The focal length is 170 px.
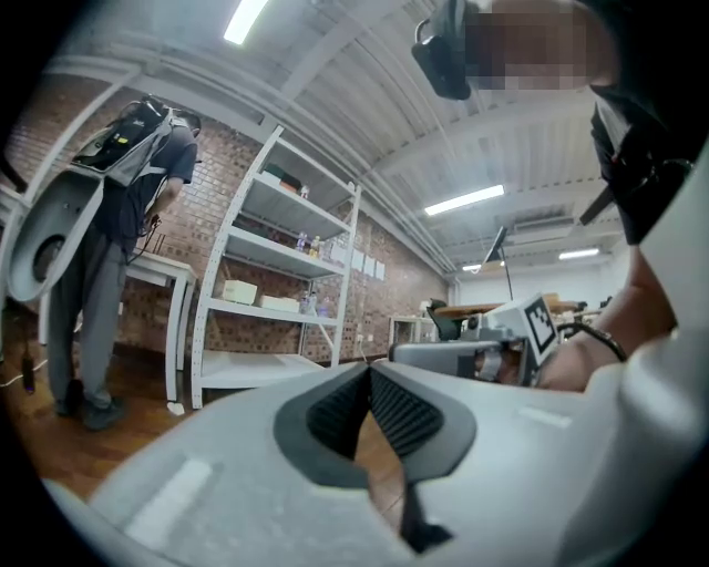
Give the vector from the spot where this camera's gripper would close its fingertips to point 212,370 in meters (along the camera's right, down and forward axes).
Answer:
(-0.858, 0.464, 0.613)

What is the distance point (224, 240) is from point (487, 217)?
398.5 cm

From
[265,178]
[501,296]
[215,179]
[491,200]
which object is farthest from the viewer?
[501,296]

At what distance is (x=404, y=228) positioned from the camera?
3246 mm

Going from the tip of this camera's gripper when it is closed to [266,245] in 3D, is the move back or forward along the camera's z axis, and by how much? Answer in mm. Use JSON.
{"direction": "forward", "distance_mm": 803}

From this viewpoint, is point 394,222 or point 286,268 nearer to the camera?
point 286,268

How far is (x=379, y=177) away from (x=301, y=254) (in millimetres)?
1645

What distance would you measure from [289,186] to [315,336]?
4.754 ft

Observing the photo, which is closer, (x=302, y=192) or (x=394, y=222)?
(x=302, y=192)

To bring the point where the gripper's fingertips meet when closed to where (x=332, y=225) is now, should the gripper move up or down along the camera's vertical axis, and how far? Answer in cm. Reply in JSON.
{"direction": "up", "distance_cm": 54.6}

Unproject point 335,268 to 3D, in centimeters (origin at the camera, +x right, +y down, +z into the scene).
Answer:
(-17.8, -10.5, 129.1)

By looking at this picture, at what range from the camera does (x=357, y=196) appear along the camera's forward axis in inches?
60.40

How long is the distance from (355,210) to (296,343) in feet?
4.69

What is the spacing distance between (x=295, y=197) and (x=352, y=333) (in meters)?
1.67

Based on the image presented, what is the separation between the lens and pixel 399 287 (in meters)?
2.98

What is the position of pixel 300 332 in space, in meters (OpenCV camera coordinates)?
(-0.583, 0.520, 1.616)

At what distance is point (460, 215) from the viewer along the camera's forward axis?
9.203ft

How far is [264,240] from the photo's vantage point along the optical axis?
0.90m

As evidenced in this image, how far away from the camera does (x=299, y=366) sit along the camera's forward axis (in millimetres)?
1201

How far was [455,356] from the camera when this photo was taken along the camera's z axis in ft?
0.40

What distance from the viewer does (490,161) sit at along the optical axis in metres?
1.65

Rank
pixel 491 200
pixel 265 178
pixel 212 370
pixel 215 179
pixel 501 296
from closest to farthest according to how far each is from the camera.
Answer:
pixel 212 370 → pixel 265 178 → pixel 215 179 → pixel 491 200 → pixel 501 296

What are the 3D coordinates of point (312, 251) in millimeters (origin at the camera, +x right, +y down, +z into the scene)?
(-334, -224, 1208)

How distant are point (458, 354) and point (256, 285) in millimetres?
1612

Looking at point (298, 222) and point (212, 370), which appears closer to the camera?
point (212, 370)

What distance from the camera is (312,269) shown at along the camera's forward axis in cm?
137.3

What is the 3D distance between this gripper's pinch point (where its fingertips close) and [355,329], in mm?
2095
